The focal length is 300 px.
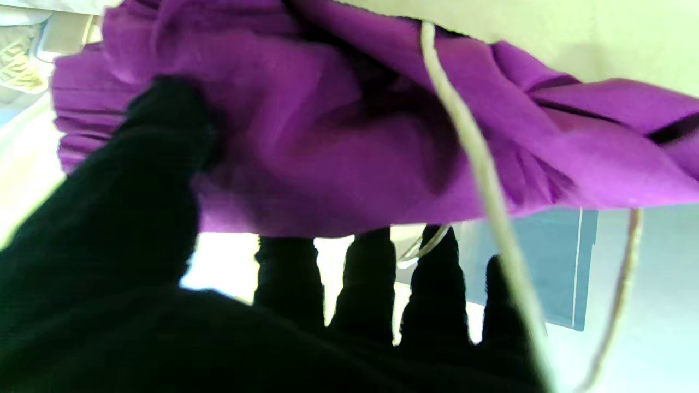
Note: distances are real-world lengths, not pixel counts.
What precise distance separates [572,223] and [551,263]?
2.98 inches

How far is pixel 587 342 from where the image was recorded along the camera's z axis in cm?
44.7

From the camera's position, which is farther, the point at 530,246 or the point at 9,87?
the point at 9,87

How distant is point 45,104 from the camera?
60.1cm

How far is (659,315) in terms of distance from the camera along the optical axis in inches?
17.17

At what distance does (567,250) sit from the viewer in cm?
48.2

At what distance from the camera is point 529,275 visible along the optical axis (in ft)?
1.585

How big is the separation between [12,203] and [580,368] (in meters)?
0.969

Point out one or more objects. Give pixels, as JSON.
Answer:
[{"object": "purple cloth", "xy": [339, 125]}]

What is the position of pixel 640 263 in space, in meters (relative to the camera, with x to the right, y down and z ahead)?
(0.449, 0.112, 0.457)

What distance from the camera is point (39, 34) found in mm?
642

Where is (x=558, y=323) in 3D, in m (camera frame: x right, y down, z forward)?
(0.320, 0.204, 0.459)

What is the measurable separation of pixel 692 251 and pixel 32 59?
128.6 centimetres

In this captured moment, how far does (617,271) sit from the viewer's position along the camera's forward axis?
0.461 metres

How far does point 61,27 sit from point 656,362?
49.58 inches

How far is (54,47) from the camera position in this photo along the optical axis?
24.83 inches
